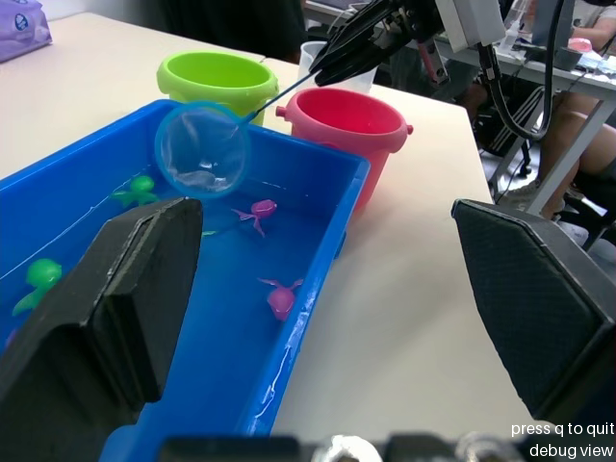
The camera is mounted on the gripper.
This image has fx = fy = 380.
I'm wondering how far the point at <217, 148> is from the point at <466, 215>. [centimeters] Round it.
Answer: approx 23 centimeters
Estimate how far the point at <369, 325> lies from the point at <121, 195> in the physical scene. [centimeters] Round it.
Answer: Roughly 21 centimeters in a straight line.
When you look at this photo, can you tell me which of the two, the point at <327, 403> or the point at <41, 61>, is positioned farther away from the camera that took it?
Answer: The more distant is the point at <41, 61>.
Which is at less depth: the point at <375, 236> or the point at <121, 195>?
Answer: The point at <121, 195> is closest.
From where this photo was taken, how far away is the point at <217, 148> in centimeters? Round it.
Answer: The depth is 29 centimeters.
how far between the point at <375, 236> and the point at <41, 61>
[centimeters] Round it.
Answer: Just about 54 centimeters.
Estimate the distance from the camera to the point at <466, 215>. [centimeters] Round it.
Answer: Close to 9 centimeters.
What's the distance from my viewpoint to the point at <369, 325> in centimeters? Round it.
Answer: Roughly 26 centimeters.
